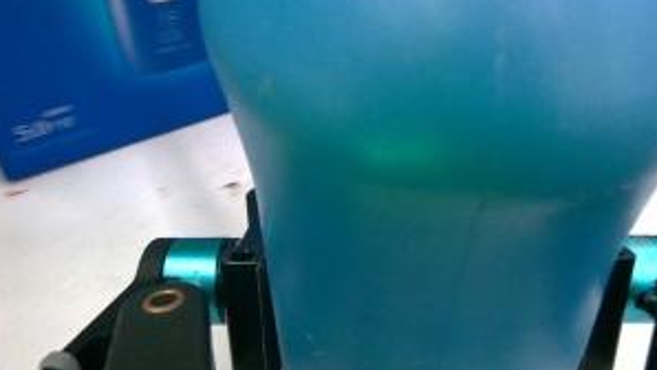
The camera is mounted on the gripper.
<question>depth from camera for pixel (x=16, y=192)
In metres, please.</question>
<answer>0.306 m</answer>
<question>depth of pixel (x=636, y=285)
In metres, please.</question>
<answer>0.077 m</answer>
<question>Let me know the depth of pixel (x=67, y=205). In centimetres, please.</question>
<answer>29.2 cm</answer>
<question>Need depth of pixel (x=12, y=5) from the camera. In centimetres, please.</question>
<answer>26.6 cm</answer>
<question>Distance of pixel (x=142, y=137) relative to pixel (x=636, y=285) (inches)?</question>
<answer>12.9 in</answer>
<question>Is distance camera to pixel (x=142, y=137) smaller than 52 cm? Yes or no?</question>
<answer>yes</answer>
